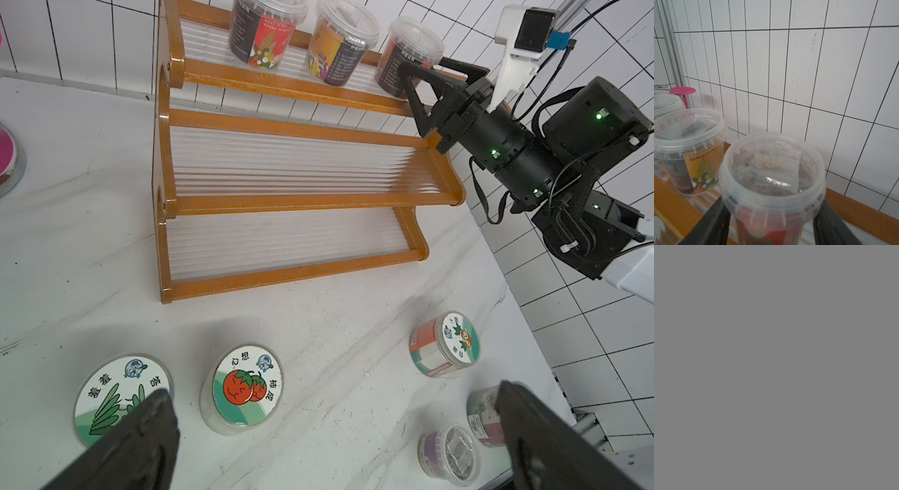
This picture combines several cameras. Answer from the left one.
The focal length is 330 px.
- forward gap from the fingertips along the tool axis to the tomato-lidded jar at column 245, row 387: 0.175 m
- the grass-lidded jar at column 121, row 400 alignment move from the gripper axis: 0.194 m to the left / 0.194 m down
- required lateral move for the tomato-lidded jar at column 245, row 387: left
